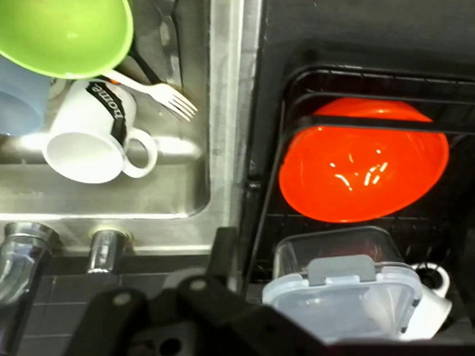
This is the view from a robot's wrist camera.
Split the photo with one vertical cut so the white mug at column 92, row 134 and the blue cup land in different parts: is the white mug in the right or left part?
Answer:
right
In standard pixel coordinates, does the blue cup have a smaller x-coordinate than the white mug?
Answer:
yes
